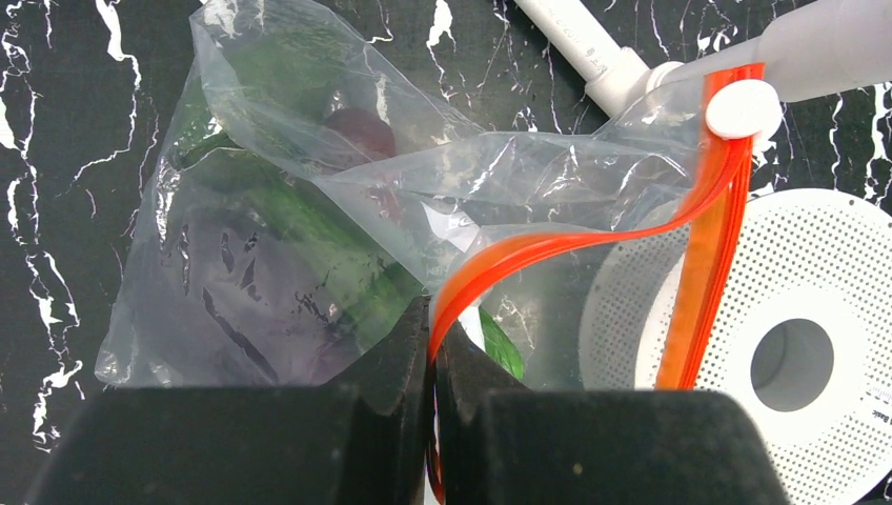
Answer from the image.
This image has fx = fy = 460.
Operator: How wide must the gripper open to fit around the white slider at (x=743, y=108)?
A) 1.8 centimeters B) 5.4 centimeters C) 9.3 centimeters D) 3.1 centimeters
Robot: A
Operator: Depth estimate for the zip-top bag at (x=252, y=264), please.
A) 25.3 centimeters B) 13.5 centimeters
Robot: A
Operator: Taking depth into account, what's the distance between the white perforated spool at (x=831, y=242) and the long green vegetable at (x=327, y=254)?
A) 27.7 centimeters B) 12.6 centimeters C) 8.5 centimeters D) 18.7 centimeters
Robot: A
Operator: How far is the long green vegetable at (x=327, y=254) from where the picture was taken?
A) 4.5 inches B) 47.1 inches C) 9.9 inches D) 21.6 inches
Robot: C
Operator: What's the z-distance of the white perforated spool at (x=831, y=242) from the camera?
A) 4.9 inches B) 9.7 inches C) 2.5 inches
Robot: B
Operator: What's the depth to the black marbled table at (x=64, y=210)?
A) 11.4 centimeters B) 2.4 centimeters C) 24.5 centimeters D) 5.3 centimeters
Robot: C
